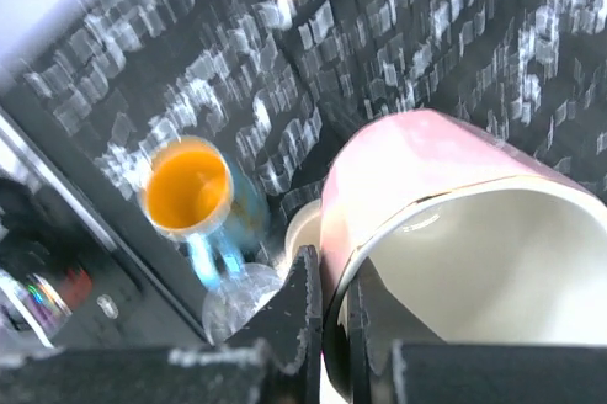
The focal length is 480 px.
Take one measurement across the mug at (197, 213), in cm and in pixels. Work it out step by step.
Real size ≈ 8.5 cm
Endpoints: (169, 237), (244, 175)
Size in pixels = √((244 - 169)² + (237 - 175)²) = 97 px
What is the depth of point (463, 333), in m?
0.180
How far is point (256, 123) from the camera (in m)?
0.562
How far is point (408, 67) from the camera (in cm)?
55.2
